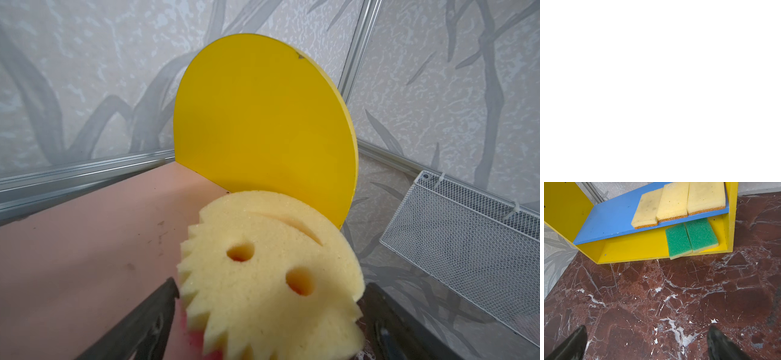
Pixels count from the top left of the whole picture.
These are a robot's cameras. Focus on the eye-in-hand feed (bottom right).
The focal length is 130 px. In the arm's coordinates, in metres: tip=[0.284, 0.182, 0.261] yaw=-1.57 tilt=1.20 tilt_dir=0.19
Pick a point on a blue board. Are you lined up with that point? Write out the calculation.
Blue board: pixel (613, 219)
Going straight down, the gripper lands at: (698, 357)
Error right in the image ≈ -0.164 m
Error up in the image ≈ 0.351 m
Image right, in the arm's axes = (cos(yaw), sin(yaw)) = (cos(-1.57), sin(-1.57)) = (0.001, -1.000)
Image up, in the arm's axes = (-sin(yaw), cos(yaw)) = (1.000, 0.001)
Move = error right · image right + error up · image up = -0.164 · (0.001, -1.000) + 0.351 · (1.000, 0.001) = (0.351, 0.164) m
New position = tip + move = (0.284, 0.182) + (0.351, 0.164) = (0.635, 0.346) m
Distance to move = √(0.351² + 0.164²) = 0.387 m
Lined up (within 0.02 m)? 0.387 ≥ 0.02, so no
